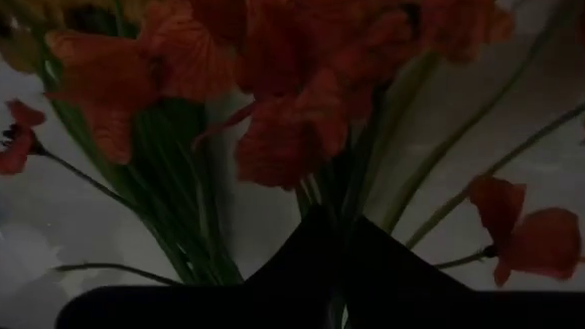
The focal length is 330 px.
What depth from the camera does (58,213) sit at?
0.175 m

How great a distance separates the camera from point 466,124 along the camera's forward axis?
107 millimetres

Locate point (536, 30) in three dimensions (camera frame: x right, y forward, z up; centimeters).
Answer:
(6.9, 8.9, 3.8)

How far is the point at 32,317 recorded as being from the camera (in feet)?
0.792

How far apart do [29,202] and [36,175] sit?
0.078 feet

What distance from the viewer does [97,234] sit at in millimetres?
176

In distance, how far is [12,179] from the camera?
170 millimetres

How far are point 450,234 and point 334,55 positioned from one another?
3.81 inches

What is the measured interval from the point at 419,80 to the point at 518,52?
0.093ft

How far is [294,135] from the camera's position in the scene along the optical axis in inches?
3.38

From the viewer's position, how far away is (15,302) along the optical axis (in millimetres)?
238

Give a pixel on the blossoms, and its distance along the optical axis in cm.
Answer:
[301, 92], 8.3 cm

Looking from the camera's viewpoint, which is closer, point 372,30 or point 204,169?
point 372,30

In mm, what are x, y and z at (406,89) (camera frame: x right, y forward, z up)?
(38, 106, 25)

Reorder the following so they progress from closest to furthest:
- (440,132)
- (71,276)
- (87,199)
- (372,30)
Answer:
(372,30)
(440,132)
(87,199)
(71,276)

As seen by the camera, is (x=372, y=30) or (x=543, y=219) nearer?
(x=372, y=30)

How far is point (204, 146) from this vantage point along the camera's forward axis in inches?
5.25

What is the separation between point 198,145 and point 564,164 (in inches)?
5.22
